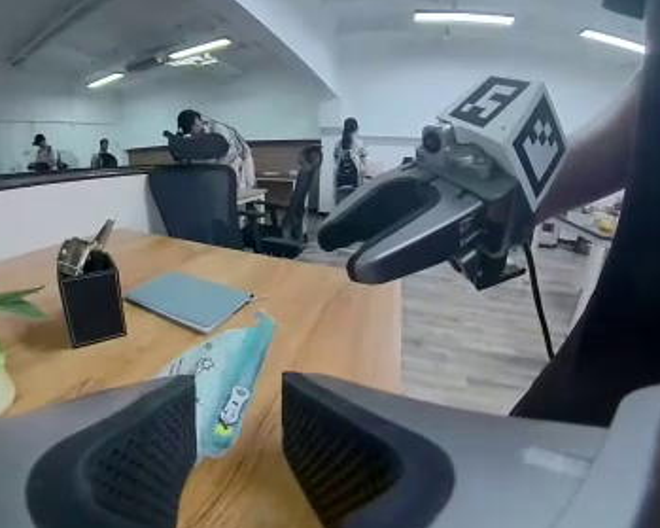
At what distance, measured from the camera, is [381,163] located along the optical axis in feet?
13.743

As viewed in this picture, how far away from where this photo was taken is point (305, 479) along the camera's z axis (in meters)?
0.097

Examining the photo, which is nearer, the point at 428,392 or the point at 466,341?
the point at 428,392

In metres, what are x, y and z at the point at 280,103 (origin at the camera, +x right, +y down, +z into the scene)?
(-0.690, -2.633, 4.210)

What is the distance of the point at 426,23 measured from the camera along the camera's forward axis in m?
3.201

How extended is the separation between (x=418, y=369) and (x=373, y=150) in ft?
11.214

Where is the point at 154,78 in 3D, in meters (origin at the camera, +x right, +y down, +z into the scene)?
(-3.202, -3.627, 4.086)

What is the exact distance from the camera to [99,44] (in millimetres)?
2736

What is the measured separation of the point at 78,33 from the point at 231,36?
2.391 meters

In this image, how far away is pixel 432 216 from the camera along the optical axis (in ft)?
0.649

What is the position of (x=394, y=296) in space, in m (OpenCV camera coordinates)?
(0.142, 0.071, 0.652)

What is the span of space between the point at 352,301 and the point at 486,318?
1.983m

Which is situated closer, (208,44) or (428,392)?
(428,392)

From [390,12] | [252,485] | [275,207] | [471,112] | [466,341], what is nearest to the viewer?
[471,112]

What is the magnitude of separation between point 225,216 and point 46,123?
16.827 ft

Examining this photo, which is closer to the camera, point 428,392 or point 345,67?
point 428,392

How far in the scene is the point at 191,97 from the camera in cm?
428.3

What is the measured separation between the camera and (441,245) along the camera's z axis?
0.197 m

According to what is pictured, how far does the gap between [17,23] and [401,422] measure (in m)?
5.050

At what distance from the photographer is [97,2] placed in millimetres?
1807

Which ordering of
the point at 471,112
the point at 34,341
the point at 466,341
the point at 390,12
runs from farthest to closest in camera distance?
the point at 390,12, the point at 466,341, the point at 34,341, the point at 471,112

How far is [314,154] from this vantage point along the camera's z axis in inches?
76.47

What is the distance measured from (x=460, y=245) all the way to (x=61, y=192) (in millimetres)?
1017
